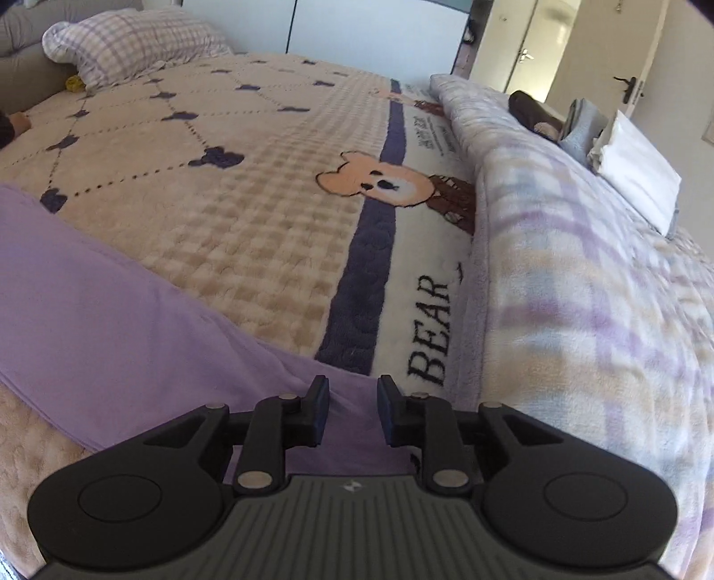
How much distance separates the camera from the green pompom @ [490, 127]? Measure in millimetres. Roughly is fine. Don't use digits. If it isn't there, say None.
None
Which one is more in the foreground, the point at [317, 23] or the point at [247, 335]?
the point at [247, 335]
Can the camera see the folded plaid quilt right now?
yes
